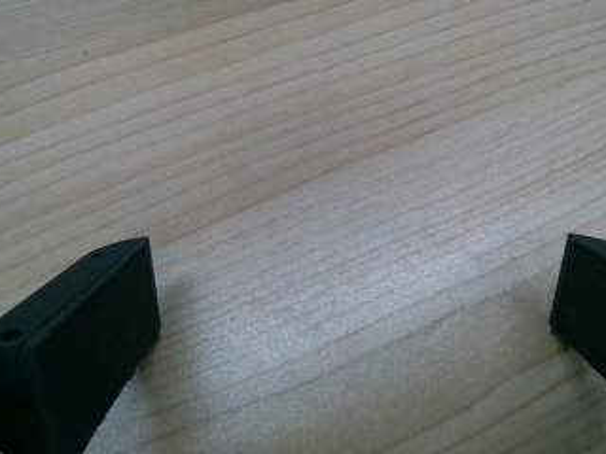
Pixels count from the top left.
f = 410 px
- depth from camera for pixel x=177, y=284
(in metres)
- Around 0.129 metres.
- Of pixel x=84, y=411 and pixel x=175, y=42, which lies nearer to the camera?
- Pixel x=84, y=411, I think.
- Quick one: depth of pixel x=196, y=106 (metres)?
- Estimated at 0.161 metres.
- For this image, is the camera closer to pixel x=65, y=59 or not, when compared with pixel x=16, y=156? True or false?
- false
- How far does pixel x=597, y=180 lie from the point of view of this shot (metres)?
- I'd say 0.143 metres.
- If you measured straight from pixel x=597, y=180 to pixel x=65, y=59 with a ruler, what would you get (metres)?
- Around 0.216 metres.
